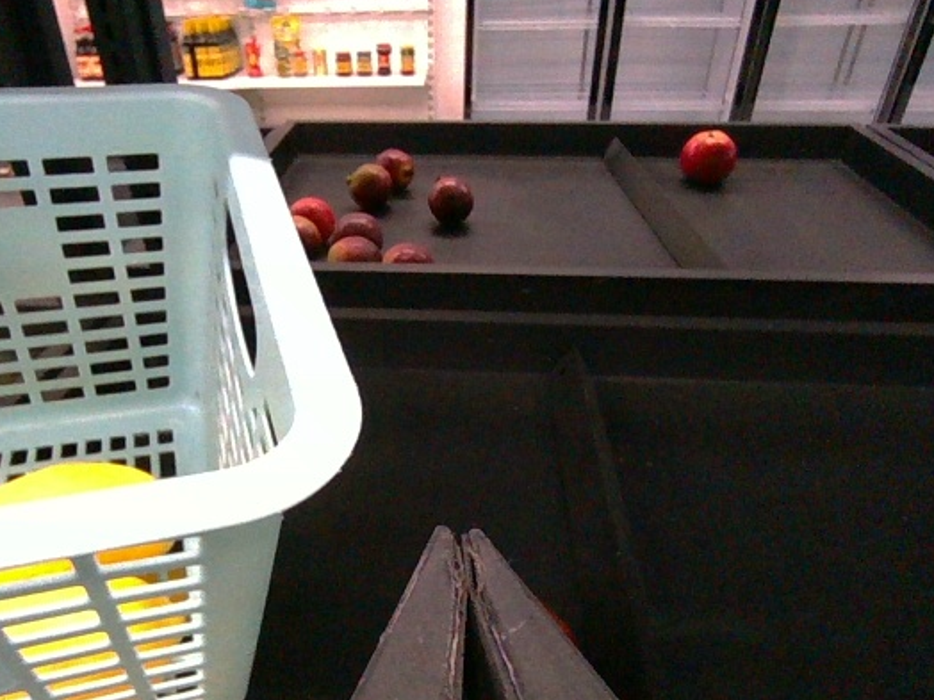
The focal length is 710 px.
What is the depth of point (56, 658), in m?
0.201
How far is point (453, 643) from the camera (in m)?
0.076
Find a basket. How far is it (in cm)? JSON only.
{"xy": [32, 296], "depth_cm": 37.2}
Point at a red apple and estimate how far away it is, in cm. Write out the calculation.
Location: (710, 150)
Opposite edges: (708, 130), (708, 186)
Size in pixels = 186 - 130 = 56 px
Physical size ≈ 9.9 cm
Distance from the camera = focal length × physical size / size in pixels = 710 × 9.9 / 56 = 125.5 cm
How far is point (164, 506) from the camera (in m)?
0.152
